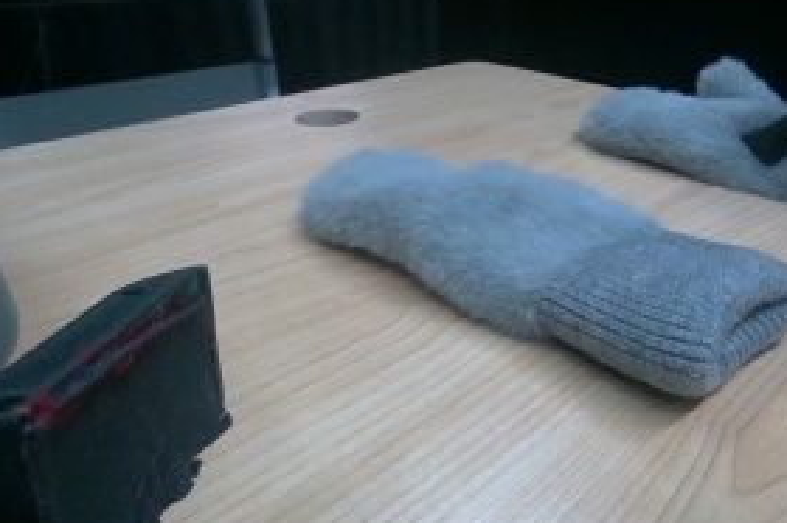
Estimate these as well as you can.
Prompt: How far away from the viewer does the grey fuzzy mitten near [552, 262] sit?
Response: 22.9 centimetres or so.

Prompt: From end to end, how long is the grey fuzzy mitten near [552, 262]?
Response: I'd put the grey fuzzy mitten near [552, 262] at 21.2 centimetres.

